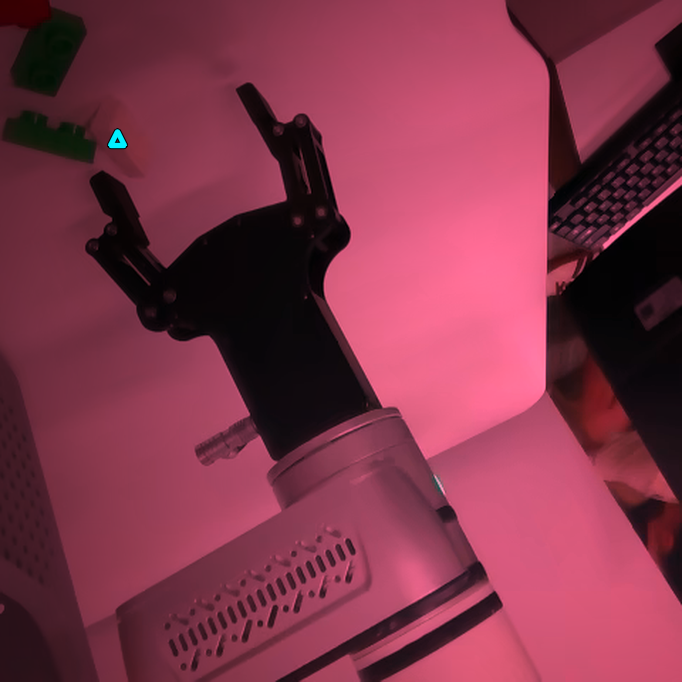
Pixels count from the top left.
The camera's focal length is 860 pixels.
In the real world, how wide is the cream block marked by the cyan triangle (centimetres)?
approx. 1.9 centimetres
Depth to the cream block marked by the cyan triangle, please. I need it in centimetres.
approx. 36.4 centimetres
